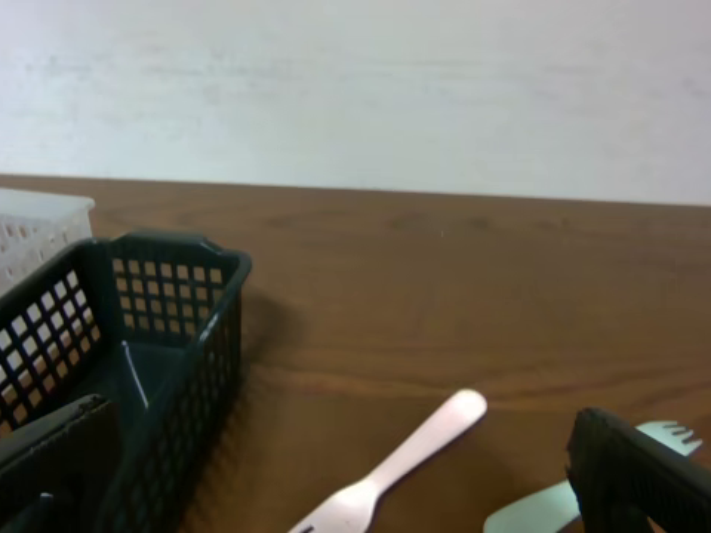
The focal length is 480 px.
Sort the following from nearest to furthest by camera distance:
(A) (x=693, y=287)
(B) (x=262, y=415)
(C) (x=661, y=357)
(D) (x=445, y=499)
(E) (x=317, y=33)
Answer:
(D) (x=445, y=499) → (B) (x=262, y=415) → (C) (x=661, y=357) → (A) (x=693, y=287) → (E) (x=317, y=33)

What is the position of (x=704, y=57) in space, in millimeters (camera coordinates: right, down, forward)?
(363, -218, 505)

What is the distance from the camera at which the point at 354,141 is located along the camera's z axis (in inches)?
22.66

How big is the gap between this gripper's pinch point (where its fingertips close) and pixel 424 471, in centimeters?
20.6

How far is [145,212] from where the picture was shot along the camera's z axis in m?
0.548

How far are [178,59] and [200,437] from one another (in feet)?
1.434

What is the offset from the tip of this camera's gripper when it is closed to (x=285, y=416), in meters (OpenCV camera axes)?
(-0.042, 0.062, 0.213)

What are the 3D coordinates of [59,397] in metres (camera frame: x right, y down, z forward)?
(-0.190, 0.085, 0.302)

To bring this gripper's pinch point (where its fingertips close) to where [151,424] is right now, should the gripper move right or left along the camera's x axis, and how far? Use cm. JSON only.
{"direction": "left", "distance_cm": 8.3}

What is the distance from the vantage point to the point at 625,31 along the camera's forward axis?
0.496 meters

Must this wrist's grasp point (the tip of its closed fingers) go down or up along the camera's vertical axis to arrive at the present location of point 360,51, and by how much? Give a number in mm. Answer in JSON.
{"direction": "up", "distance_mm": 267}

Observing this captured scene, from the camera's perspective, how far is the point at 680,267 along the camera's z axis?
0.476 m

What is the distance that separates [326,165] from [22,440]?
54.5 centimetres

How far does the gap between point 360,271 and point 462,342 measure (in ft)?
0.408

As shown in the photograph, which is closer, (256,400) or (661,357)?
(256,400)

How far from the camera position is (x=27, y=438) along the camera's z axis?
2.88 inches

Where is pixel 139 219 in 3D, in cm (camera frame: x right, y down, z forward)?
(-24.3, -5.3, 53.2)

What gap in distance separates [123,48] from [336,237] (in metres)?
0.326

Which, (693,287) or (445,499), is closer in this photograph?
(445,499)

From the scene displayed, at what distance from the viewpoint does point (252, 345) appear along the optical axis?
363 mm

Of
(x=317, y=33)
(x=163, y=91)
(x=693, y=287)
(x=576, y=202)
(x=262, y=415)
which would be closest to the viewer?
(x=262, y=415)

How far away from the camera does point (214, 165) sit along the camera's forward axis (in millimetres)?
605

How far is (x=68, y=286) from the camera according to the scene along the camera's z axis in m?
0.301

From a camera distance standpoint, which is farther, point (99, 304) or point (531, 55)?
point (531, 55)

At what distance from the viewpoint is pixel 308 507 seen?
0.844 ft

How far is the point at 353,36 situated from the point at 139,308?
353 mm

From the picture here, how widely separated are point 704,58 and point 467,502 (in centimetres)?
52.0
